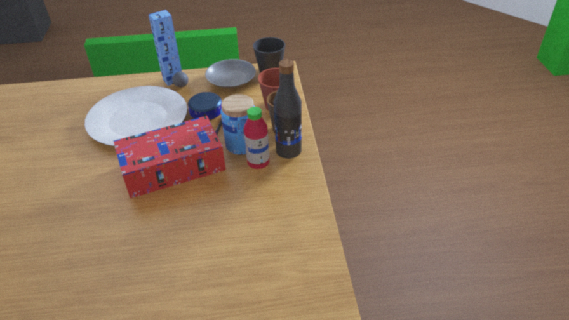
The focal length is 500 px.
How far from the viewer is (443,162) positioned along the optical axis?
240.8cm

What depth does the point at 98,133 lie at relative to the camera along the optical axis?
119.6 centimetres

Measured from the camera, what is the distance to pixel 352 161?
7.966 feet

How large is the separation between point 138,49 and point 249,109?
1.951 meters

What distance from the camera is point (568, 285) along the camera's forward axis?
6.164ft

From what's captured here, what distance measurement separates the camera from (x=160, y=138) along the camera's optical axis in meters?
1.085

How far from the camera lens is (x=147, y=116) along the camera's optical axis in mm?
1259

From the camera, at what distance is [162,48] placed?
4.249ft

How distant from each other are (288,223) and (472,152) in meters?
1.738

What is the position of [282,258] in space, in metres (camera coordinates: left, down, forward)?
(0.004, 0.184, 0.924)

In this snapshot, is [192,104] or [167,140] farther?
[192,104]

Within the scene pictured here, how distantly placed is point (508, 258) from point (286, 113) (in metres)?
1.378

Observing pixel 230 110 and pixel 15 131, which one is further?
pixel 15 131

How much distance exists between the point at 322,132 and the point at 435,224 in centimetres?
78.0

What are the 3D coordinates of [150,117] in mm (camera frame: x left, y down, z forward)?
(337, -107, 1255)

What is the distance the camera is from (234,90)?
1345 mm

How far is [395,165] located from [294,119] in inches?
56.58

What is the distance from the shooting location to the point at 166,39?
128.8 centimetres

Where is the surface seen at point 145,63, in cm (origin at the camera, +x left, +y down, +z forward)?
(79.0, -54.8, 283.3)

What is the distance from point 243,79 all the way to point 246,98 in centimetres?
29.1
